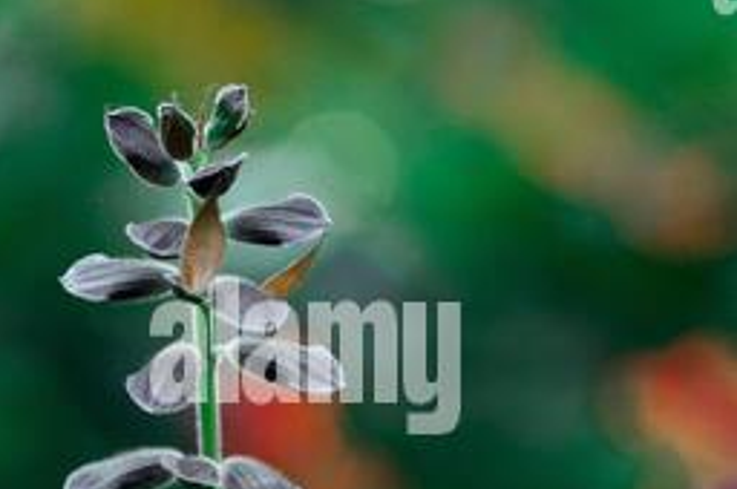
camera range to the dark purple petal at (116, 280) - 44.5 cm
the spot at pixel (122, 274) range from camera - 44.5 cm
